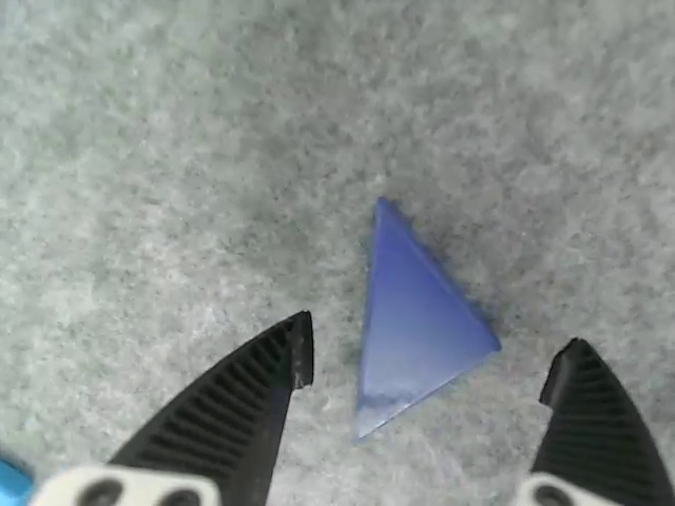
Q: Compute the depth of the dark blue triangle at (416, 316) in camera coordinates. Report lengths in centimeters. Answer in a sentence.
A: The dark blue triangle at (416, 316) appears at a camera distance of 12.3 cm.
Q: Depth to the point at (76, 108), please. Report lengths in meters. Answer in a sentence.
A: Seen from the camera, the point at (76, 108) lies at a depth of 0.127 m.
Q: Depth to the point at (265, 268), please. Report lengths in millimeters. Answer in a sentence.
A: The camera sees the point at (265, 268) at a depth of 132 mm.
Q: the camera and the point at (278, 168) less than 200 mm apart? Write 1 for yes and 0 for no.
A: 1
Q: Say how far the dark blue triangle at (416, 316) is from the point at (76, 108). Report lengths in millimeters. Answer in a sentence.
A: The direct distance between the dark blue triangle at (416, 316) and the point at (76, 108) works out to 105 mm.
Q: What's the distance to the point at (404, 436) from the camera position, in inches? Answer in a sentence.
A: The z-distance from the camera to the point at (404, 436) is 5.5 in.
